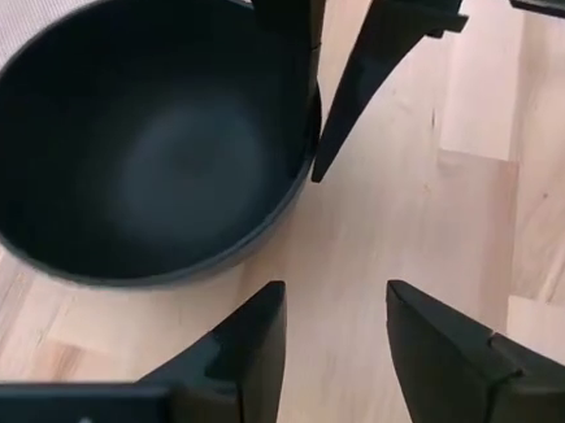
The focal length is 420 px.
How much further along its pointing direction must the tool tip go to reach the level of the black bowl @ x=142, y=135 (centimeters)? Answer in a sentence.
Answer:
Along where the gripper points, the separation between its tips and the black bowl @ x=142, y=135 is 13 cm.
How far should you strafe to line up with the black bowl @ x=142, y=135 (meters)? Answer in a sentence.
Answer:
To line the gripper up with the black bowl @ x=142, y=135, it needs to move 0.10 m left.
